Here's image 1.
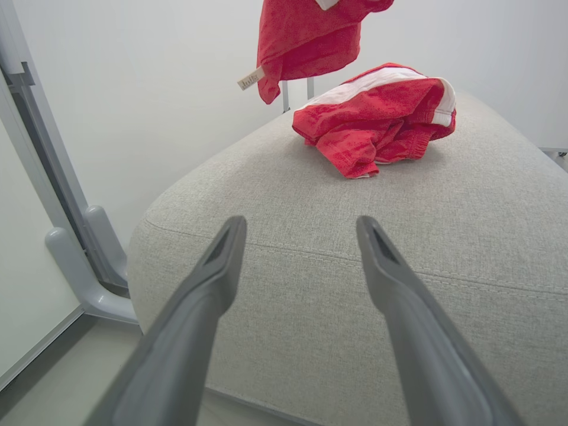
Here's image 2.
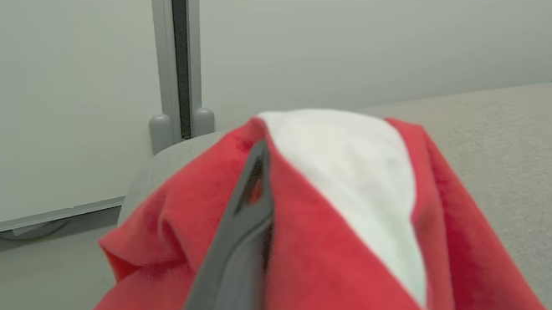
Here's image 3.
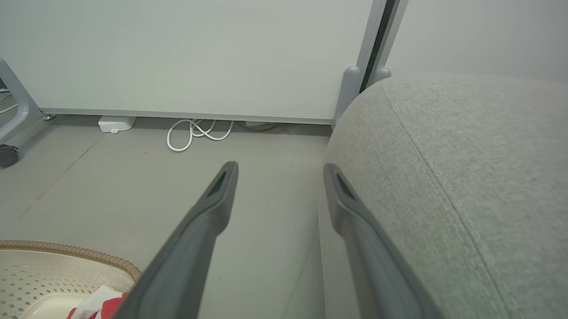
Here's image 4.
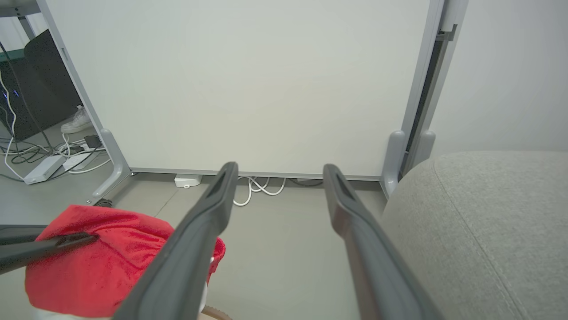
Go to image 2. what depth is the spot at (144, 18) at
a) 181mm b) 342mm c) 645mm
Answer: c) 645mm
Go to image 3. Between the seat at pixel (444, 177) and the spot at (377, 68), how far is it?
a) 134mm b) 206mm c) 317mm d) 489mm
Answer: d) 489mm
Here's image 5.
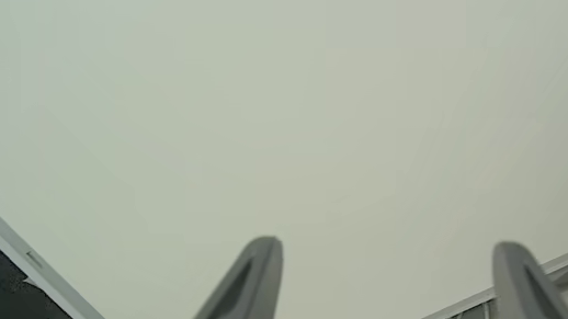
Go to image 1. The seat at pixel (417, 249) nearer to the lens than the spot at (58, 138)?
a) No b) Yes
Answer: b) Yes
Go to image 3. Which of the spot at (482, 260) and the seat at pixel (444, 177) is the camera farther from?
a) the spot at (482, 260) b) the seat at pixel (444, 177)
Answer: b) the seat at pixel (444, 177)
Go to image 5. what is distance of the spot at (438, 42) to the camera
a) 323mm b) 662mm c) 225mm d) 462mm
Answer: b) 662mm
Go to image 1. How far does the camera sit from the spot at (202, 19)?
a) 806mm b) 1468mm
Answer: a) 806mm
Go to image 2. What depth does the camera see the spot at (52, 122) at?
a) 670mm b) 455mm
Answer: a) 670mm
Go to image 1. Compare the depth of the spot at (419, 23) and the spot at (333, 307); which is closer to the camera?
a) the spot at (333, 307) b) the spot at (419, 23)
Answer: a) the spot at (333, 307)
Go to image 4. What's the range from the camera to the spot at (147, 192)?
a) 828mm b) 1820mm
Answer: a) 828mm
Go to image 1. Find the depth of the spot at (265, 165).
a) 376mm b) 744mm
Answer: a) 376mm
